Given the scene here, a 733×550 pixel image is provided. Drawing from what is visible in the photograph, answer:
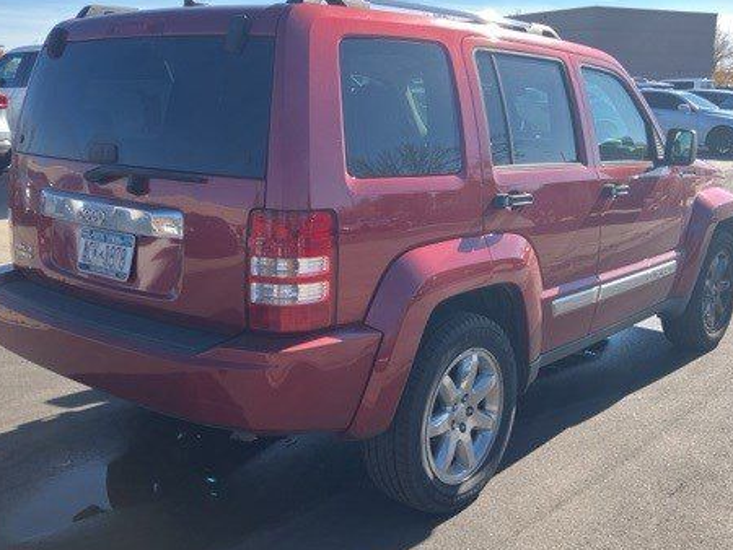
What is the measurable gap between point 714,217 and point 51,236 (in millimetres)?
4008

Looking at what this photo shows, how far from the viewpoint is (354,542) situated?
126 inches

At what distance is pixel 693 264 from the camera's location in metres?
5.18

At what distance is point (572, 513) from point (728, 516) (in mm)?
665

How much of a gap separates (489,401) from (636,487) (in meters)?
0.79

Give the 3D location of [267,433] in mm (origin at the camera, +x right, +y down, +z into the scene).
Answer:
(-343, 552, 2855)

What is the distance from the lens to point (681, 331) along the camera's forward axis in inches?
215

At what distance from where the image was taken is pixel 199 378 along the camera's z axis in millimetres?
2771

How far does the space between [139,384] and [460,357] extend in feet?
4.13

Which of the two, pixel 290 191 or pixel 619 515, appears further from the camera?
pixel 619 515

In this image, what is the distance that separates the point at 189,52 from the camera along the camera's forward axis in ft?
9.79

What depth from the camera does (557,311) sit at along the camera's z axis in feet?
12.8

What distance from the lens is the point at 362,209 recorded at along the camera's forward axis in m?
2.85

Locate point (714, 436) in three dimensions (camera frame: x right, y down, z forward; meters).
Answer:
(1.80, 0.84, 4.24)

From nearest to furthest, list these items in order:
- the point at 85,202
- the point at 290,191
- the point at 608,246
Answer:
the point at 290,191, the point at 85,202, the point at 608,246

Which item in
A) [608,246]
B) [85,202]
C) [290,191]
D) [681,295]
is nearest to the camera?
[290,191]

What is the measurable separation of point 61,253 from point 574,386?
305 centimetres

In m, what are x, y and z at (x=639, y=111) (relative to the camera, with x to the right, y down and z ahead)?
(1.60, -0.96, 4.76)

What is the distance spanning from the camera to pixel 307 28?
279 cm

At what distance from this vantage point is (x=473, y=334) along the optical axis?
3.35 metres

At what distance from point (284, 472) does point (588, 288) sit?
5.77 ft

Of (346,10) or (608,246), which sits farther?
(608,246)

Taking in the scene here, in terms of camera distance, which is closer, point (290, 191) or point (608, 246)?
point (290, 191)
